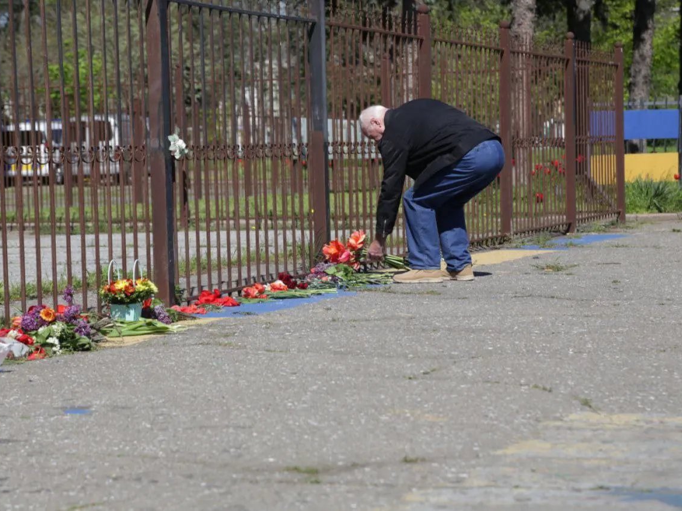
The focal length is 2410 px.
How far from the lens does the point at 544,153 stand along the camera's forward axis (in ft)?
98.2

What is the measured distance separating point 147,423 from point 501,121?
1732cm

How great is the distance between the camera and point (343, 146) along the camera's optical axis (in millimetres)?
21867

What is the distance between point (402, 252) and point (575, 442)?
48.0 ft

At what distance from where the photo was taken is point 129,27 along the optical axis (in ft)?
52.6

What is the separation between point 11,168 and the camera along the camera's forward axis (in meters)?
16.6

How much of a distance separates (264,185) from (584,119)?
45.9 feet

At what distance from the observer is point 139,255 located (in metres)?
27.9

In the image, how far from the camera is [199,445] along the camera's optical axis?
976 centimetres

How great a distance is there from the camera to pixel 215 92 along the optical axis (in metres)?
18.3

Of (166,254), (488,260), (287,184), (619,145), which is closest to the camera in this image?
(166,254)

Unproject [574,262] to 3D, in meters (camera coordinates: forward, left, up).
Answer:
(23.61, -2.28, -0.07)

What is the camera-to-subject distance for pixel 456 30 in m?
25.6

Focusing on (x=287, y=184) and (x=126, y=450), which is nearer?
(x=126, y=450)

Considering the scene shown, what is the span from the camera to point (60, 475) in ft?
29.6

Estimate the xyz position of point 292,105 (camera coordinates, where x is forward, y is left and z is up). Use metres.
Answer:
(20.37, 0.41, 1.26)

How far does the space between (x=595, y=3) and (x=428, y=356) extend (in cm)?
5033

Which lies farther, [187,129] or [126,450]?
[187,129]

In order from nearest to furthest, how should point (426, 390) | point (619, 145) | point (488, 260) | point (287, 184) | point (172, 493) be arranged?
1. point (172, 493)
2. point (426, 390)
3. point (287, 184)
4. point (488, 260)
5. point (619, 145)

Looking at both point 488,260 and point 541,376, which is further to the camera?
point 488,260

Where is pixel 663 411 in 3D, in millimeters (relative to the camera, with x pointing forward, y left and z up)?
(10780, -1440, -696)

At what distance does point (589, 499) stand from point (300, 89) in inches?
510

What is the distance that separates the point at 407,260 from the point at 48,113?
6.09 metres
